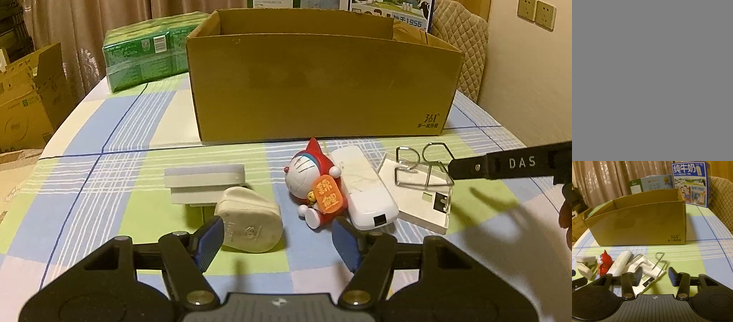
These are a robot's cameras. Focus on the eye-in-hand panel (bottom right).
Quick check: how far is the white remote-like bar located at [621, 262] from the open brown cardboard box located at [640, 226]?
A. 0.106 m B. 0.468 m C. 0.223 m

A

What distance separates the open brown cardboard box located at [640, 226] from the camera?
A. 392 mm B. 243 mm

B

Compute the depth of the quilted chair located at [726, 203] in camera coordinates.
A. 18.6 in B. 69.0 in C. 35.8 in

A

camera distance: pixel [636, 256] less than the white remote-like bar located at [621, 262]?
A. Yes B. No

B

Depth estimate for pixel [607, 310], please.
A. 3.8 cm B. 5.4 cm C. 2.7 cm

A

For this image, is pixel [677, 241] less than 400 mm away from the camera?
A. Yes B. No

A

